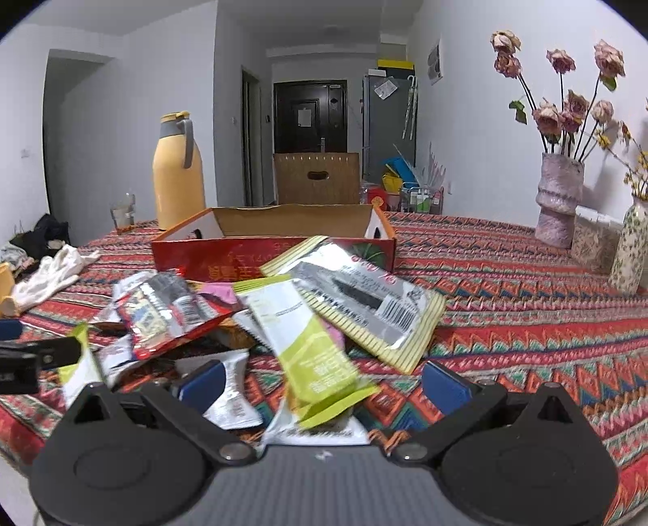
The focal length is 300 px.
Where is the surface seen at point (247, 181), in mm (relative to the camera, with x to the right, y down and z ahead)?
(-1004, -1425, 3611)

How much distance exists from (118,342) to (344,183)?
4.007 ft

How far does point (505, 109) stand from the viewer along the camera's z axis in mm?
972

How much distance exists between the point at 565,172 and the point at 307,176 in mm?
1034

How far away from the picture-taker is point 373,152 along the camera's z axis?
2.890 metres

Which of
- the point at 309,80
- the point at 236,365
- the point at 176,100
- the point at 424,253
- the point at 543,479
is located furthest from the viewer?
the point at 309,80

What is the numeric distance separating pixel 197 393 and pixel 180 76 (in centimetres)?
333.1

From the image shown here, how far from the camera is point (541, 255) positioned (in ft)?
1.756

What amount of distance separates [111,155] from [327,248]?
3.641 m

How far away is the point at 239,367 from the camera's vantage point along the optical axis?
0.228 meters

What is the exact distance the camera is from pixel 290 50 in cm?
352.4

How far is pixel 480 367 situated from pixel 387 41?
13.584 ft

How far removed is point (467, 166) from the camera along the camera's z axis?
1504 mm

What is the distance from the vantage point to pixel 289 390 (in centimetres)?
20.3

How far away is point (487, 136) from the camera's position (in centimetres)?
120.8

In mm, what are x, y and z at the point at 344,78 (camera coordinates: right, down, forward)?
(309, -3390, 3908)

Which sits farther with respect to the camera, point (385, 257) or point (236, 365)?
point (385, 257)

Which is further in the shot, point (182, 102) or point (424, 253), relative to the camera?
point (182, 102)

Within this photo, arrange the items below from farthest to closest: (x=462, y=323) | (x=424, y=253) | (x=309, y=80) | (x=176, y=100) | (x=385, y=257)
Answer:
(x=309, y=80) → (x=176, y=100) → (x=424, y=253) → (x=385, y=257) → (x=462, y=323)

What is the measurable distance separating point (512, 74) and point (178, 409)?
821 mm

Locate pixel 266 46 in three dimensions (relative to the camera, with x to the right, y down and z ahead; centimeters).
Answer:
(-90.4, -378.7, 343.7)

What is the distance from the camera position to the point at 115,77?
2099mm
